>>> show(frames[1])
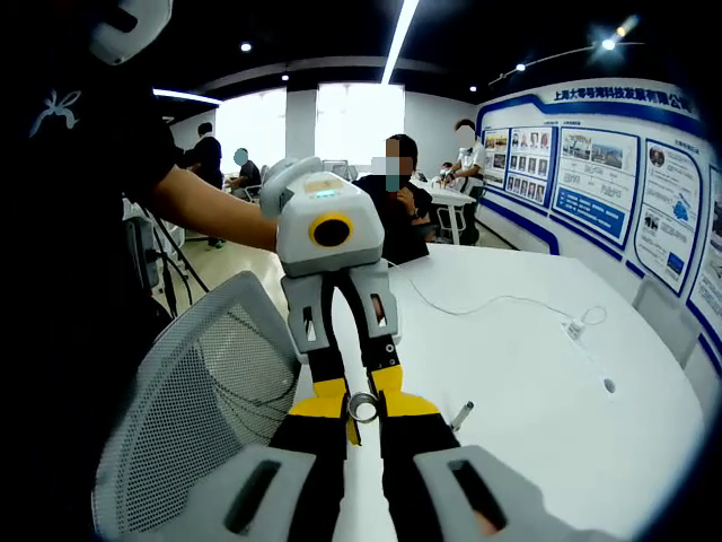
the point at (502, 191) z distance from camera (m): 3.263
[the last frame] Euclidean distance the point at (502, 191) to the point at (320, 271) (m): 4.103
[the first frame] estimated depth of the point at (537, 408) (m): 0.258
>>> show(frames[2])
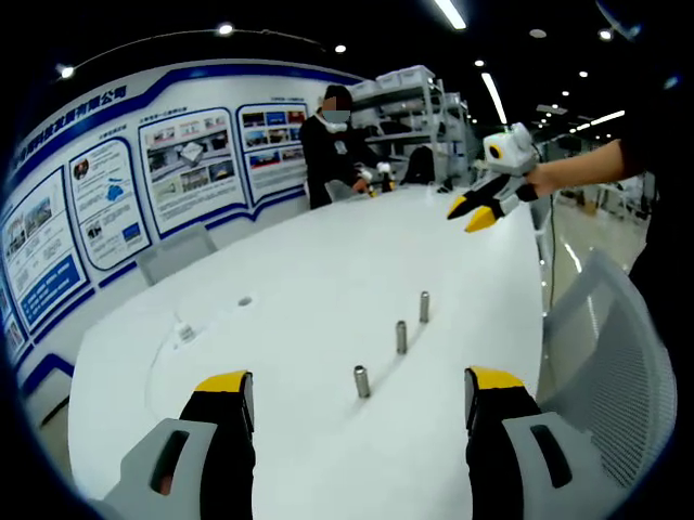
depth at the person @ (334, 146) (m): 1.458
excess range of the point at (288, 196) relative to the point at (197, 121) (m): 1.041
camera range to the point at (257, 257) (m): 0.785
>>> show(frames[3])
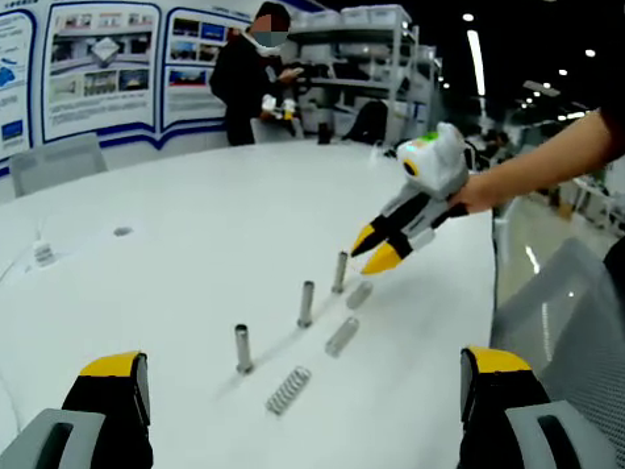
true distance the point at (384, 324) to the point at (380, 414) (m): 0.124
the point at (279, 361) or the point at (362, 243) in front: point at (279, 361)
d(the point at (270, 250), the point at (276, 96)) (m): 1.357
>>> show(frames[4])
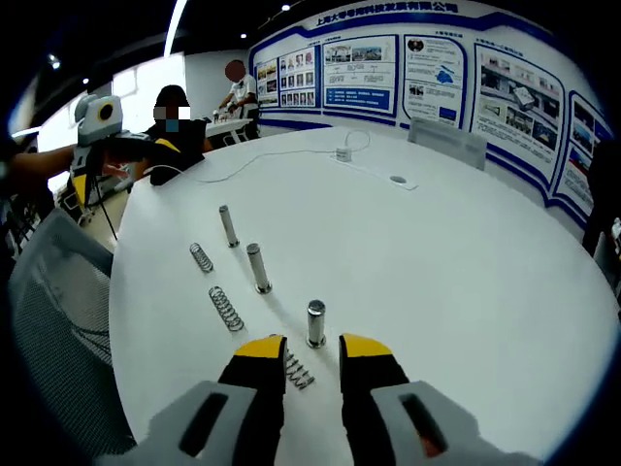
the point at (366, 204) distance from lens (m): 0.344
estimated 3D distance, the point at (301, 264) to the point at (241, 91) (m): 2.829
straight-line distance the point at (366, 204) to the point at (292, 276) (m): 0.197
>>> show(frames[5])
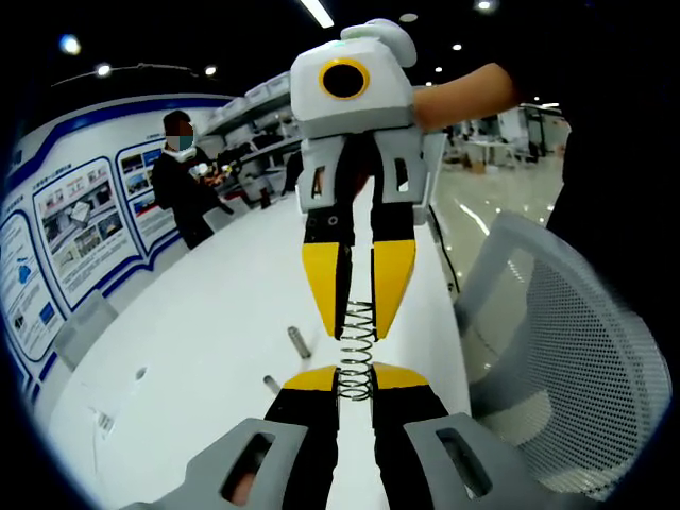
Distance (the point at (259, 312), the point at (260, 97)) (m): 2.503
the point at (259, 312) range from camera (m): 0.421
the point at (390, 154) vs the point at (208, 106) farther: point at (208, 106)
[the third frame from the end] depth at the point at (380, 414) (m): 0.210
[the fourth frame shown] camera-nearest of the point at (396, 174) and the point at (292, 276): point at (292, 276)
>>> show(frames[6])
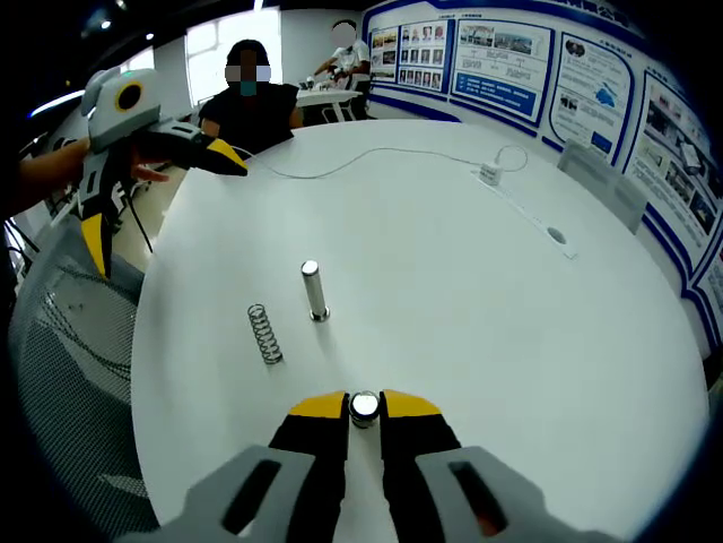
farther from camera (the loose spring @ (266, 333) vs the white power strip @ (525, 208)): white power strip
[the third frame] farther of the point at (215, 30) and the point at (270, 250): point at (215, 30)
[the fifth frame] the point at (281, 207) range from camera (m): 1.335
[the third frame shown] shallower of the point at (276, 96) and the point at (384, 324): point at (384, 324)
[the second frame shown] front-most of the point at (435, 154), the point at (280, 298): point at (280, 298)
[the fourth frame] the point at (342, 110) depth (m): 2.342
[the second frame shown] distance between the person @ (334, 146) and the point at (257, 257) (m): 1.071
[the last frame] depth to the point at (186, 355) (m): 0.160
